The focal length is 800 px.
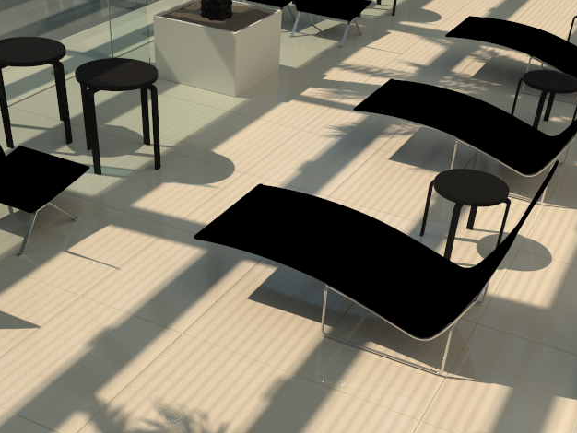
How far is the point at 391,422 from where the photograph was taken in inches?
178

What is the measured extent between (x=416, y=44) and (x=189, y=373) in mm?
7011

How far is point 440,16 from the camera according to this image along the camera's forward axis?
39.1 feet

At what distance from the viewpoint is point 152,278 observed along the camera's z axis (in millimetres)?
5722

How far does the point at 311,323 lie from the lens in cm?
535

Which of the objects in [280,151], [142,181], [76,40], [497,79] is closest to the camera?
[142,181]

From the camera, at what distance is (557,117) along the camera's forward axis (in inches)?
349

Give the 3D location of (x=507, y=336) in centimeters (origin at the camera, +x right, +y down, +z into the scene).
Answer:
(147, 80, 535)

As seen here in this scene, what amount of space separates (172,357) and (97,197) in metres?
2.23

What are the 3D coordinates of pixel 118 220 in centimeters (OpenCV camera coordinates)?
(-134, 4, 642)

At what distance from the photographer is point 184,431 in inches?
172

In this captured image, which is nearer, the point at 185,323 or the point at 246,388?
the point at 246,388

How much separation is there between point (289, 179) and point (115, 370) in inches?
115

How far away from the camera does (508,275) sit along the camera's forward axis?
6.02 m

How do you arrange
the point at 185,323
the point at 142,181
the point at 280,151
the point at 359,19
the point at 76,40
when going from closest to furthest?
1. the point at 185,323
2. the point at 142,181
3. the point at 280,151
4. the point at 76,40
5. the point at 359,19

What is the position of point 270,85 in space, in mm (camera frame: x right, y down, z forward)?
(-200, -1389, 9206)

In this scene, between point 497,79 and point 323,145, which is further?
point 497,79

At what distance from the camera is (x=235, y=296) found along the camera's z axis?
5586 millimetres

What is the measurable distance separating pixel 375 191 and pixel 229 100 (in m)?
2.33

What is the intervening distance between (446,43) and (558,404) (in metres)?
6.90

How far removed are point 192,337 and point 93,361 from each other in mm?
651

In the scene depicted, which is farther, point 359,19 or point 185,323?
point 359,19

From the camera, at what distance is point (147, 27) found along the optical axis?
927cm
